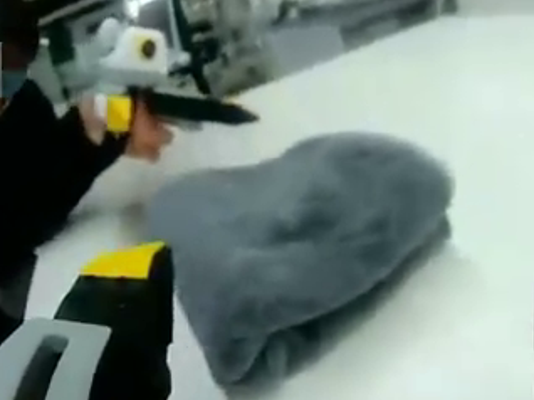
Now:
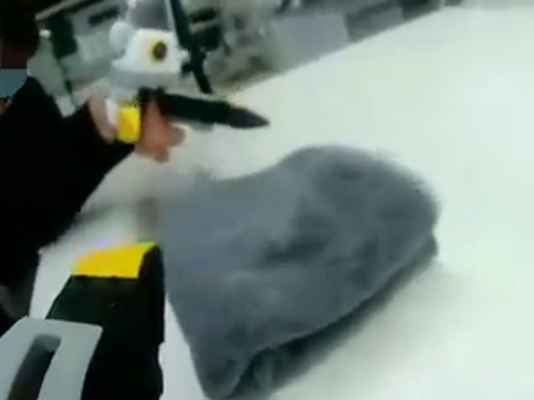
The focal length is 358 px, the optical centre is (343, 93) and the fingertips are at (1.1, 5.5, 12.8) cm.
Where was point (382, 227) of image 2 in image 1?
[394, 203]
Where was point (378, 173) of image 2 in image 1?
[388, 152]
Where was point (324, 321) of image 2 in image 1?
[339, 301]
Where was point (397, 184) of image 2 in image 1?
[408, 161]
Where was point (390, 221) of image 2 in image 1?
[403, 197]
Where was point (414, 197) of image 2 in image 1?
[426, 174]
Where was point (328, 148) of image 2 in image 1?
[334, 136]
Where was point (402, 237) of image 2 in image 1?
[415, 216]
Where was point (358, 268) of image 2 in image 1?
[372, 244]
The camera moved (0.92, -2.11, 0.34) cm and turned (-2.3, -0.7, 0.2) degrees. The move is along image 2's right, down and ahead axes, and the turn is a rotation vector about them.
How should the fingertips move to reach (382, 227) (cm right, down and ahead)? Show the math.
In image 1: (394, 203)
Lens distortion: small
Corrected for the turn = (394, 203) rotated by (2.3, 0.7, -0.2) degrees = (398, 187)
Shift in y = 187 - 227 = -40 px
Pixels from centre = 187 - 93 = 94 px
Depth = (focal length * move down - pixels from centre * move ahead) / shift = (358 * (-2.11) - 94 * 0.34) / (-40) = (-755.38 - 31.96) / (-40) = -787.34 / (-40) = 19.7 cm
Right of the camera: about 2.2 cm
Down from the camera: about 7.8 cm
Offset = (right, down, depth) - fingertips = (2.2, 7.8, 19.7) - (1.1, 5.5, 12.8) = (1.1, 2.3, 6.9) cm
Would closing now pinch that exact spot? no
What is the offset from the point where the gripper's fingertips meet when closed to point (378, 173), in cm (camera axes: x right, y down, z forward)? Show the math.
In image 1: (388, 152)
Lens distortion: small
Corrected for the turn = (388, 152) rotated by (2.3, 0.7, -0.2) degrees = (392, 137)
Shift in y = 137 - 173 = -36 px
Pixels from centre = 137 - 93 = 44 px
Depth = (focal length * move down - pixels from centre * move ahead) / shift = (358 * (-2.11) - 44 * 0.34) / (-36) = (-755.38 - 14.96) / (-36) = -770.34 / (-36) = 21.4 cm
Right of the camera: about 2.2 cm
Down from the camera: about 4.9 cm
Offset = (right, down, depth) - fingertips = (2.2, 4.9, 21.4) - (1.1, 5.5, 12.8) = (1.1, -0.6, 8.6) cm
Would closing now pinch that exact spot? no
